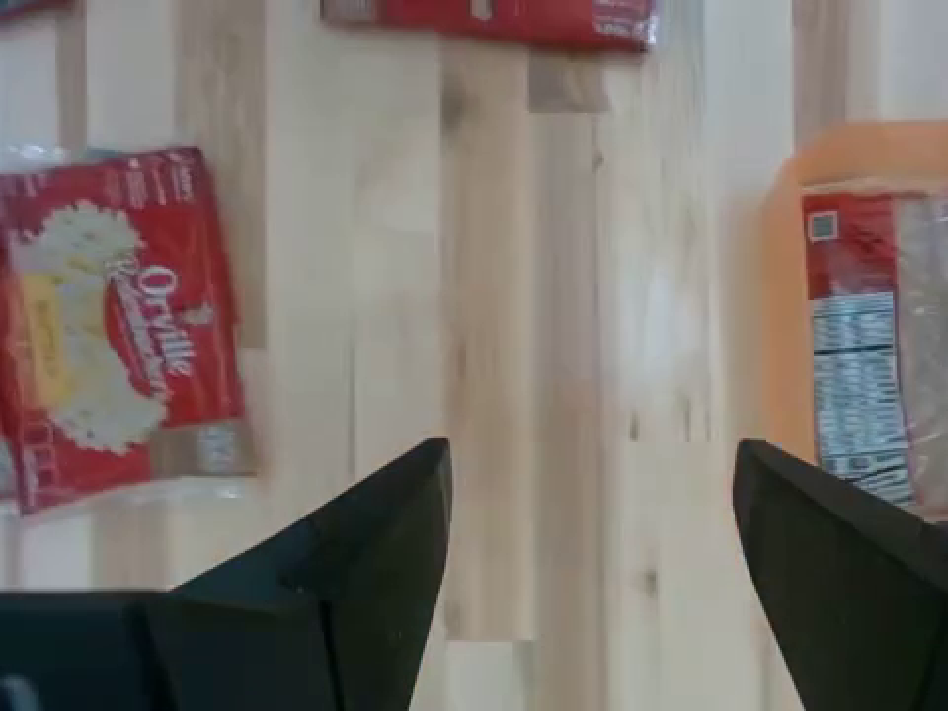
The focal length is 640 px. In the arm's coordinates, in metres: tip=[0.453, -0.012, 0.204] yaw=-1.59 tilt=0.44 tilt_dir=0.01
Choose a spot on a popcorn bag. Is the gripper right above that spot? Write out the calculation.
Popcorn bag: pixel (105, 253)
Going straight down, the gripper lands at: (562, 430)
Error right in the picture ≈ -0.213 m
Error up in the picture ≈ 0.081 m
Picture right, in the arm's axes = (cos(yaw), sin(yaw)) = (cos(-1.59), sin(-1.59)) = (-0.019, -1.000)
Picture up, in the arm's axes = (-sin(yaw), cos(yaw)) = (1.000, -0.019)
Move = error right · picture right + error up · picture up = -0.213 · (-0.019, -1.000) + 0.081 · (1.000, -0.019) = (0.085, 0.211) m
New position = tip + move = (0.453, -0.012) + (0.085, 0.211) = (0.538, 0.199) m
Length of the move = √(0.085² + 0.211²) = 0.227 m
Lined up (within 0.02 m)? 0.227 ≥ 0.02, so no
